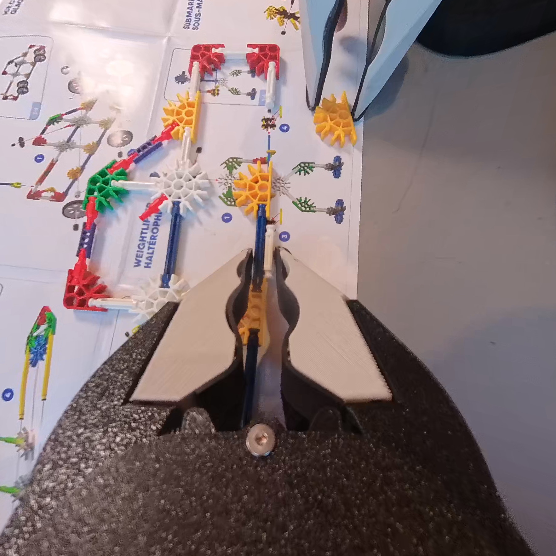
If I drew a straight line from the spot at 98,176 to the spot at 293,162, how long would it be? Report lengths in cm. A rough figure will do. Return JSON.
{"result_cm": 12}
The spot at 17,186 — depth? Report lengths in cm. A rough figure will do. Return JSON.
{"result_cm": 16}
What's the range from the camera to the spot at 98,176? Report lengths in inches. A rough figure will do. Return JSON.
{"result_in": 6}
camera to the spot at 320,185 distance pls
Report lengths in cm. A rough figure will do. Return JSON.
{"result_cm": 16}
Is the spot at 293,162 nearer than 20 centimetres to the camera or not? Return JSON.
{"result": true}
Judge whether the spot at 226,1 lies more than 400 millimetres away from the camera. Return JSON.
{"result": false}
